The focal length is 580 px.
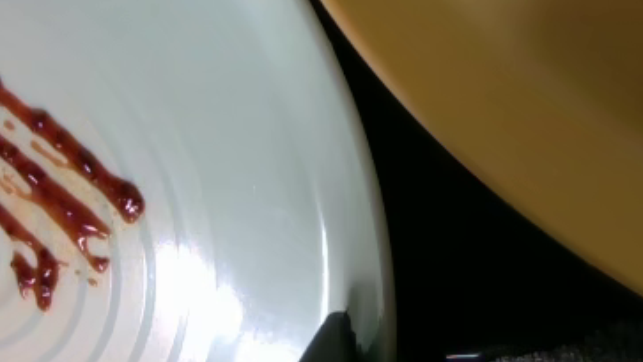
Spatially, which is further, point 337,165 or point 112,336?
point 112,336

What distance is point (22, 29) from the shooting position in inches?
4.16

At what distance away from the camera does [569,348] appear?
0.092 meters

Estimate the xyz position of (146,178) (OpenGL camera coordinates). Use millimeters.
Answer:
(-31, 1, -105)

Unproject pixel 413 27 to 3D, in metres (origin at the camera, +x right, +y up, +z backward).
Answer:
(0.011, 0.019, -0.069)

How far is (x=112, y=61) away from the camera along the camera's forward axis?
0.333 feet

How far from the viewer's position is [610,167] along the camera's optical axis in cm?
6.6

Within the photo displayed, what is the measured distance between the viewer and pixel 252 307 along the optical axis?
104mm

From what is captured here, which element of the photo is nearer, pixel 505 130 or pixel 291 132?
pixel 505 130

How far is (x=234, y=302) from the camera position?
0.345 feet

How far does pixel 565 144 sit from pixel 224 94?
0.055 m

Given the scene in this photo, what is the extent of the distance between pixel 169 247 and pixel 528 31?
0.235 feet

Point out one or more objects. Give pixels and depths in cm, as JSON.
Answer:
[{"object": "yellow plate", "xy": [604, 64], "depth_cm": 6.9}]

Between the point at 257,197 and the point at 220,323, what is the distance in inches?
1.01

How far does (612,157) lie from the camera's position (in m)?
0.067

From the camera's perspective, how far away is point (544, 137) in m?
0.068

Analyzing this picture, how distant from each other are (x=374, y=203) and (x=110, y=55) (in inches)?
2.09

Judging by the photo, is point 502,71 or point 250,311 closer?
point 502,71
